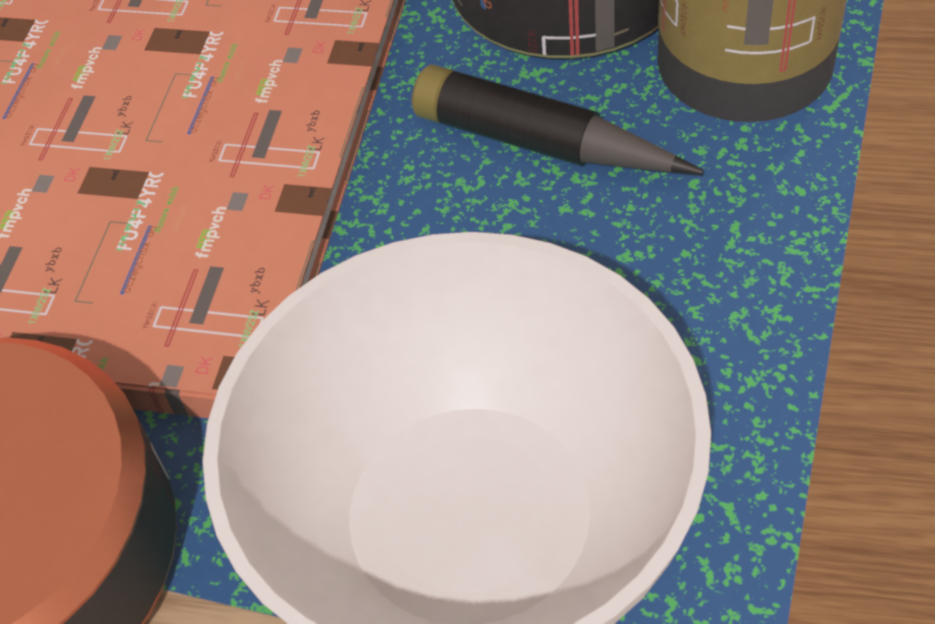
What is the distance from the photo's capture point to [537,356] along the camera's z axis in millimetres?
325

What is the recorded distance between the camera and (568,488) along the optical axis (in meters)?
0.315

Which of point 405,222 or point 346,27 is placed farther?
point 346,27

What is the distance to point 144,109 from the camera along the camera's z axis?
0.393m

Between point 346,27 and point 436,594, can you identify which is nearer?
point 436,594

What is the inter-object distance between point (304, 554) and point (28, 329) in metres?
0.104

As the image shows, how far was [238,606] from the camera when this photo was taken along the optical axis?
0.310 meters

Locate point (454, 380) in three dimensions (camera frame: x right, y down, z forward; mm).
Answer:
(-3, 17, 330)

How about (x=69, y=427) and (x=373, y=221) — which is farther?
(x=373, y=221)

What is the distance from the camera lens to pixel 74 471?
0.963 feet

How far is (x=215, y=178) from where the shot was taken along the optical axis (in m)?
0.375

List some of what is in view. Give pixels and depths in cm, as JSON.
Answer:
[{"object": "marker", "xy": [535, 123], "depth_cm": 37.2}]

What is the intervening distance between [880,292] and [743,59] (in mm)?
817

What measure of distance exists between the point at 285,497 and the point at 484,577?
4.8 cm

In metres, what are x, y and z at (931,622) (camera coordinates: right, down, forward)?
(0.329, 0.220, 0.963)

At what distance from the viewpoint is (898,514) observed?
101.4 cm

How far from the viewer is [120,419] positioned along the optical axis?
302 mm

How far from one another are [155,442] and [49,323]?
0.143ft
